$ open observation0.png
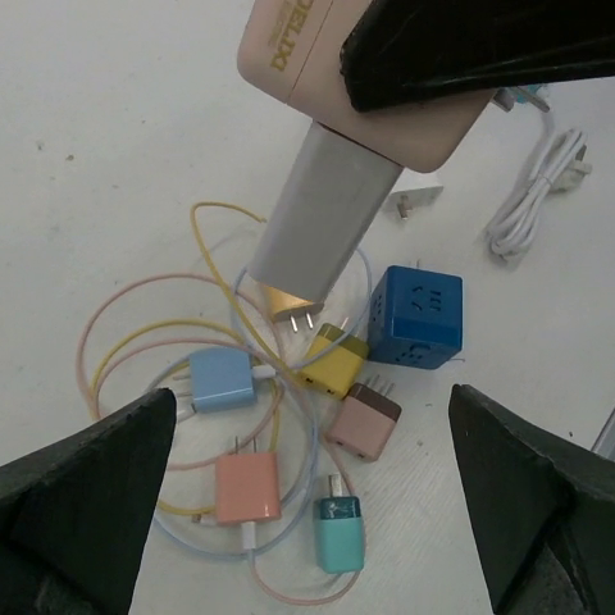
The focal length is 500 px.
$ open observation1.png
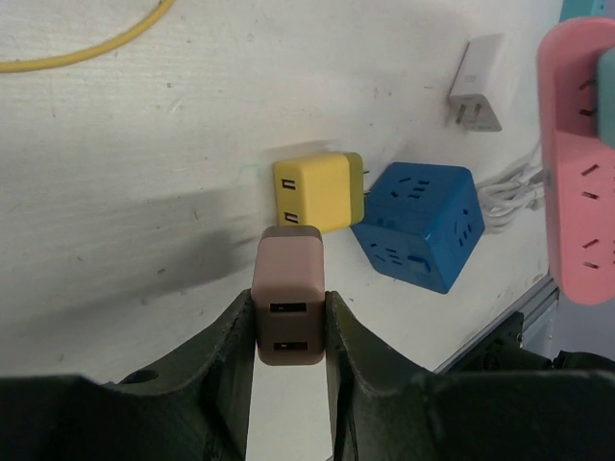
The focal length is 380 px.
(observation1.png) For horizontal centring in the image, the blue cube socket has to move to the left.
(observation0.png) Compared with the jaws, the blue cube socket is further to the right in the image.
